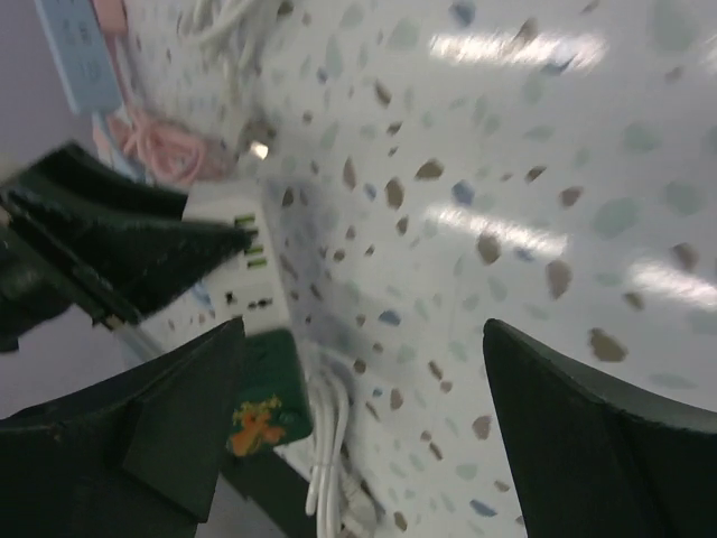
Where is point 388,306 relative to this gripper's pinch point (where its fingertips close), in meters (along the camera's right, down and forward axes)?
(0.016, 0.004, 0.164)

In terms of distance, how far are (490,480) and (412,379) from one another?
0.083 metres

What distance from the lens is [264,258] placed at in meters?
0.285

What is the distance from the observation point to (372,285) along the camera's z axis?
12.53 inches

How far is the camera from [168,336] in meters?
0.627

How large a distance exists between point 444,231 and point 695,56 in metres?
0.138

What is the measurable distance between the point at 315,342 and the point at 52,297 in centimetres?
19.5

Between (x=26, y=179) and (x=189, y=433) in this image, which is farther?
(x=26, y=179)

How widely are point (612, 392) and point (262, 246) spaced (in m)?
0.232

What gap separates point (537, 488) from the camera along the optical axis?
0.103 m

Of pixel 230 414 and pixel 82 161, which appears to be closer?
pixel 230 414

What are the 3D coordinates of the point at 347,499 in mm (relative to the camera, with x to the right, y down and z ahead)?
(-18, 204, 400)

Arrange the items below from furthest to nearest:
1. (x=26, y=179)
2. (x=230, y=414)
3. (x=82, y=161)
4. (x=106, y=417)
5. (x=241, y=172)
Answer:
(x=241, y=172)
(x=82, y=161)
(x=26, y=179)
(x=230, y=414)
(x=106, y=417)

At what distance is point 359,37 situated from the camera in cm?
26.8

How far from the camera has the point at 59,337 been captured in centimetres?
72.3

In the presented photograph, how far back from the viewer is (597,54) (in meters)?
0.186

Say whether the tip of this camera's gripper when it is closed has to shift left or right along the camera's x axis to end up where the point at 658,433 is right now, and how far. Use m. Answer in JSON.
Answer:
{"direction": "right", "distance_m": 0.041}

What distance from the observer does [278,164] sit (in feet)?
1.161

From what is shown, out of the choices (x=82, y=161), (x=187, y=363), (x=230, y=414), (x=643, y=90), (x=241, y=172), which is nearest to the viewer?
(x=187, y=363)

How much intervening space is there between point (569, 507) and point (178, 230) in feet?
0.782

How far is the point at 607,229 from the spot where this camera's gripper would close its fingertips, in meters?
0.131

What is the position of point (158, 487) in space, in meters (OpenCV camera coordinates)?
(-0.042, 0.043, 0.088)

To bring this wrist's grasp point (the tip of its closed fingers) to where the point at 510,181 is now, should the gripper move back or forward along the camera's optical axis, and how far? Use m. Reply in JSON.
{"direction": "forward", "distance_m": 0.079}

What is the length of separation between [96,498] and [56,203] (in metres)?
0.213

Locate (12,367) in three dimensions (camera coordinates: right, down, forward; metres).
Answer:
(-0.560, 0.144, 0.688)

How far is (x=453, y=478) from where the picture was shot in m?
0.316

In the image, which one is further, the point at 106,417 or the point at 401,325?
the point at 401,325
